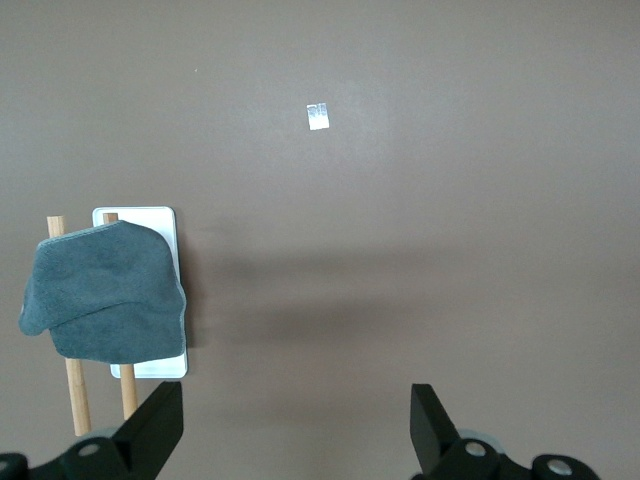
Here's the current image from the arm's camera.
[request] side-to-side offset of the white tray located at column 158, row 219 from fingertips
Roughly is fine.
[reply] 21 cm left.
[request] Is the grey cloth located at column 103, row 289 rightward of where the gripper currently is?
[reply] No.
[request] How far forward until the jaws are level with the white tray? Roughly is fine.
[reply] Approx. 35 cm.
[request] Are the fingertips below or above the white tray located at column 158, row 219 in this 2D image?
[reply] Below.
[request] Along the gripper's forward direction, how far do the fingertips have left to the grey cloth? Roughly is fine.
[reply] Approx. 22 cm.
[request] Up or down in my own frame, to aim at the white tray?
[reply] Up.
